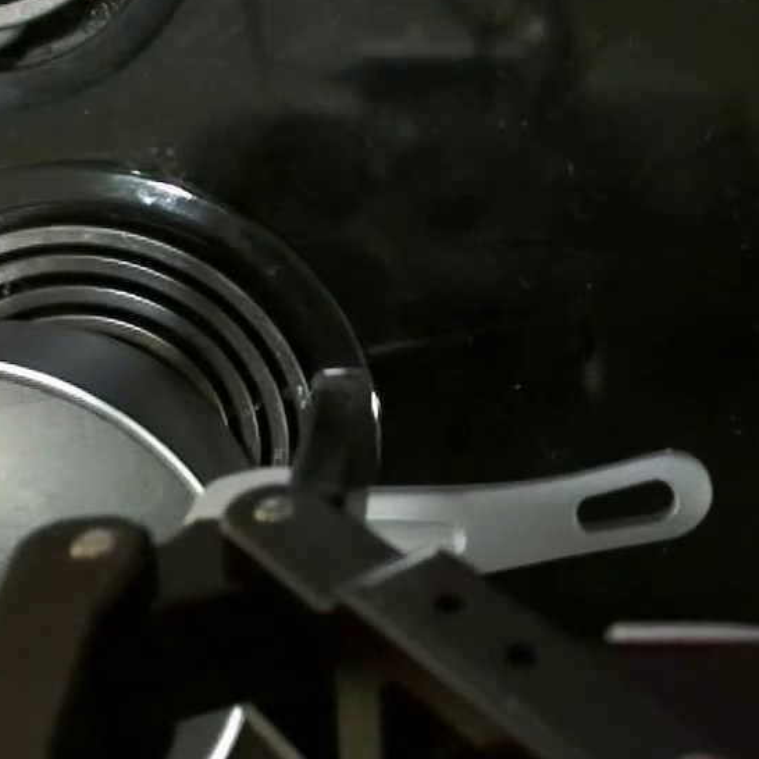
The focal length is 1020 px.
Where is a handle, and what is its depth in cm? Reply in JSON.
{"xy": [503, 524], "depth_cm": 33.7}
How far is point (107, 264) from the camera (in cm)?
39.7
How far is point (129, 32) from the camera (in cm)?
38.9
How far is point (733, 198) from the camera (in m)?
0.42
